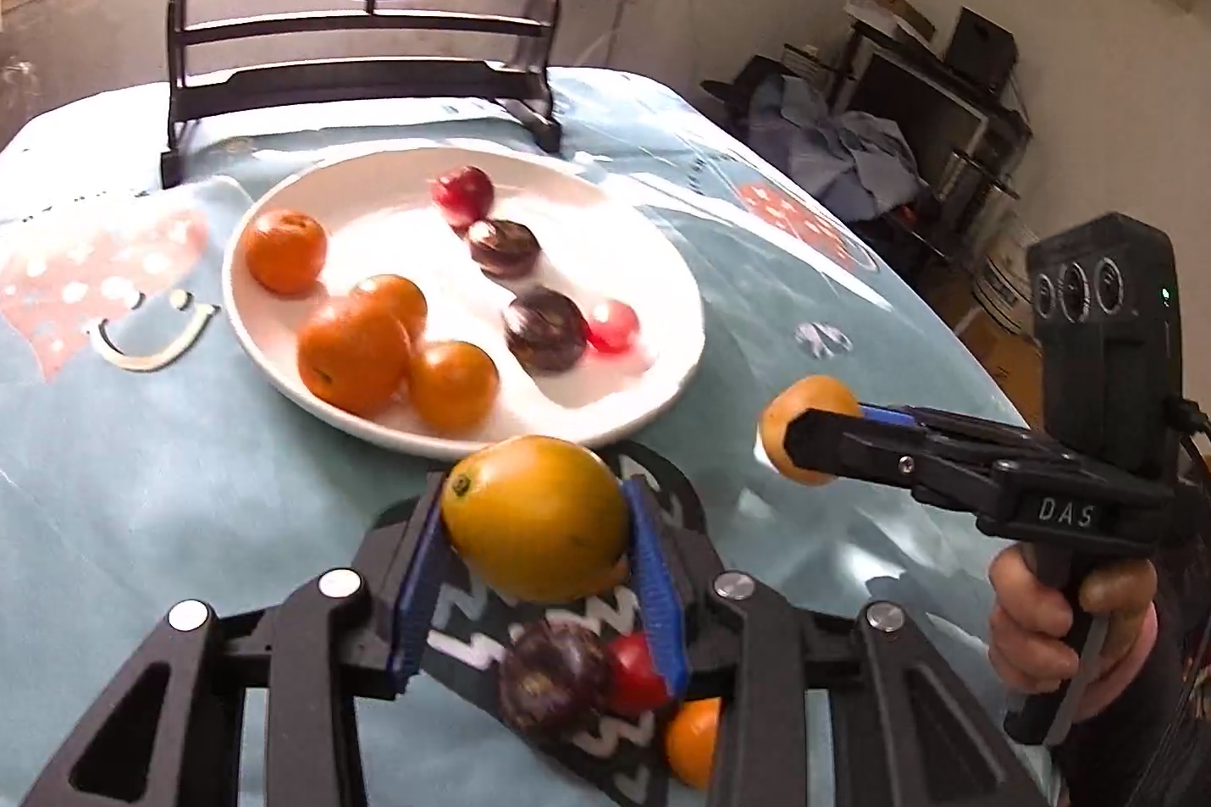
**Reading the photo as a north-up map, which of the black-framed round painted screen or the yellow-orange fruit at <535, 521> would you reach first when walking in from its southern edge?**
The yellow-orange fruit.

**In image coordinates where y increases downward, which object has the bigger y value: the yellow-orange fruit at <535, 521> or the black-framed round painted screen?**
The yellow-orange fruit.

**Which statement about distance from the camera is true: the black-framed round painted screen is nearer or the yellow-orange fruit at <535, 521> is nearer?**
The yellow-orange fruit is nearer.

